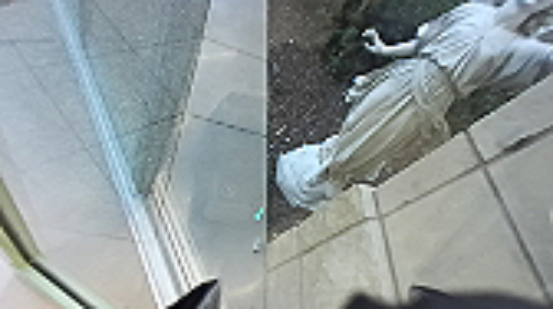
Judge whether point [176, 235] lies more than 60 cm away from the camera. Answer yes or no.
Answer: yes
How far away does point [518, 34] sit from the point where this was shot? Reply in plain English.
Answer: The estimated depth of point [518, 34] from the camera is 101 cm.
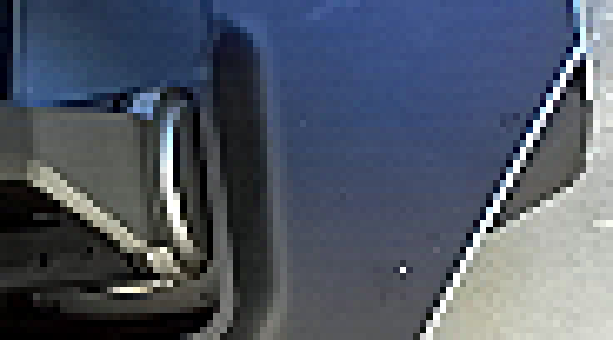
Judge whether point [89, 16] lies more than 82 cm away from the camera. Answer yes or no.
Answer: no
How far away does point [596, 336] sit from the point where this was shot? Reply in plain English.
Answer: The estimated depth of point [596, 336] from the camera is 63 cm.
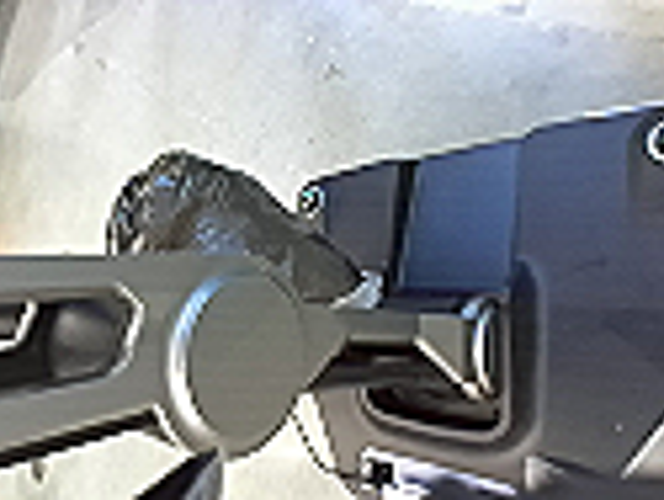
Judge whether point [406, 364] lies more than 100 cm away from the camera. Answer yes or no.
Answer: no
How far away does point [199, 359] sit from the point where this was shot? Reply in plain English.
Answer: The estimated depth of point [199, 359] from the camera is 27 cm.
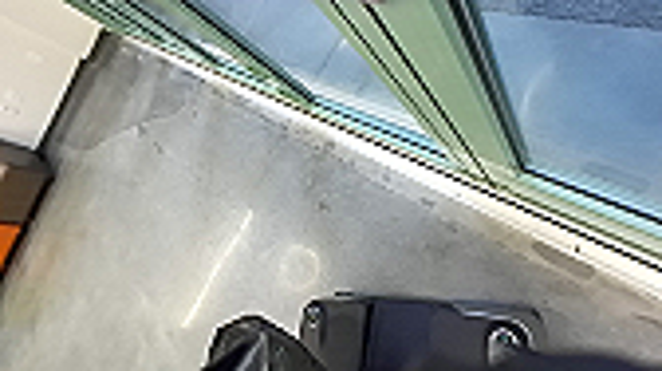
Judge whether point [210, 215] lies more than 80 cm away from the camera. Answer yes or no.
Answer: yes
How far away does point [277, 203] sit from the point where this was shot? Reply in plain English.
Answer: The estimated depth of point [277, 203] from the camera is 157 cm.
